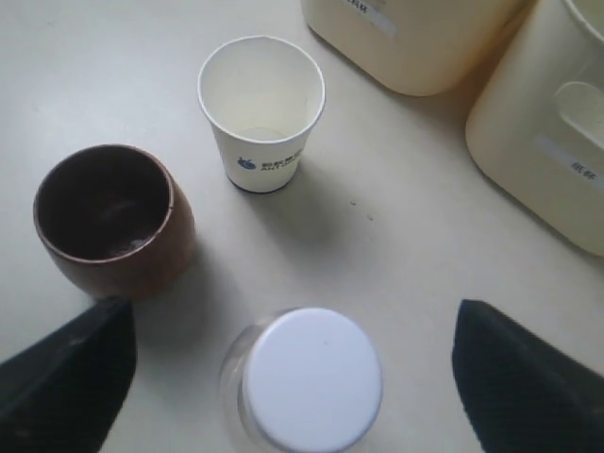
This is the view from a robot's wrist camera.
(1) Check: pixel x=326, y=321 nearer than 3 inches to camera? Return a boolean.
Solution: False
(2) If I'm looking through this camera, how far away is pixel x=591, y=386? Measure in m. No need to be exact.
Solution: 0.08 meters.
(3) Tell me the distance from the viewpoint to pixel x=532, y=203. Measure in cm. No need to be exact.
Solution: 33 centimeters.
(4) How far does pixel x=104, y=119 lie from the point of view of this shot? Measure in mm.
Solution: 337 millimeters.
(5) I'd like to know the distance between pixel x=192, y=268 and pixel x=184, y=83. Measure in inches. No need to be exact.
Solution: 6 inches.
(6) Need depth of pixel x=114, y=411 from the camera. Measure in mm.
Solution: 102 millimeters.
